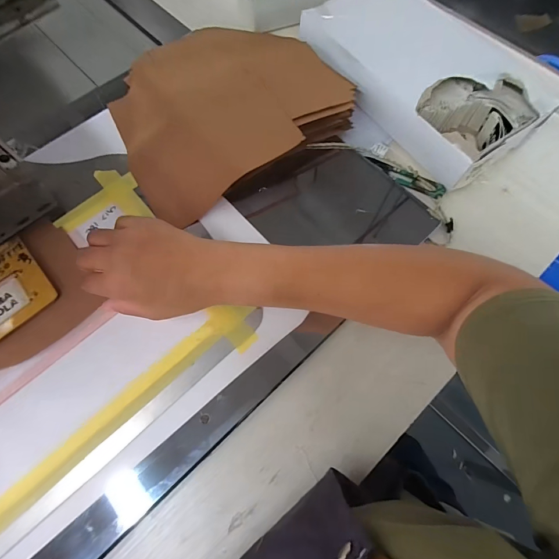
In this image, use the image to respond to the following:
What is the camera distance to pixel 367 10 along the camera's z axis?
0.43 meters

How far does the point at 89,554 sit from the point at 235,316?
0.744 ft

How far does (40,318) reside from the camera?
33.8 centimetres

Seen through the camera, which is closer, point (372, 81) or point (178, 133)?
point (178, 133)

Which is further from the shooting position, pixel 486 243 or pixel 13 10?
pixel 13 10

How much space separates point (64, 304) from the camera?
339 millimetres

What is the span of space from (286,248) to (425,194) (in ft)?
0.74

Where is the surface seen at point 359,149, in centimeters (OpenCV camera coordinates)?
(10.0, -16.3, 40.8)

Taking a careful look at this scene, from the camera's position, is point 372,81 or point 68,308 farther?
point 372,81

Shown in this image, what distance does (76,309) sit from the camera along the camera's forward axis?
0.34 metres

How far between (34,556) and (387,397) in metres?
0.33

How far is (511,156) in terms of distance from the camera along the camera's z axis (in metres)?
0.42

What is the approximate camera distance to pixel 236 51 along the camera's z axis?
16.74 inches

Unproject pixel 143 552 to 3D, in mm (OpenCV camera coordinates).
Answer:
(-119, 237, 284)

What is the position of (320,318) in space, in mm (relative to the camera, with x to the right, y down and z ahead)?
(41, 39, 328)

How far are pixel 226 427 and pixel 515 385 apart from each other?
23.1 centimetres

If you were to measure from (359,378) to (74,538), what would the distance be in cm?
28.3

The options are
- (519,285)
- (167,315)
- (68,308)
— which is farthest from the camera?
(68,308)

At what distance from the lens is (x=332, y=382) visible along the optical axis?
0.33 metres

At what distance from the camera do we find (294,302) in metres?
0.27

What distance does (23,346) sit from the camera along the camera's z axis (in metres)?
0.34

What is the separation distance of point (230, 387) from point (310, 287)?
0.13 metres

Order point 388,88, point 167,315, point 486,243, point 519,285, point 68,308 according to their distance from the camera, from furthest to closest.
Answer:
point 388,88 > point 486,243 > point 68,308 > point 167,315 > point 519,285
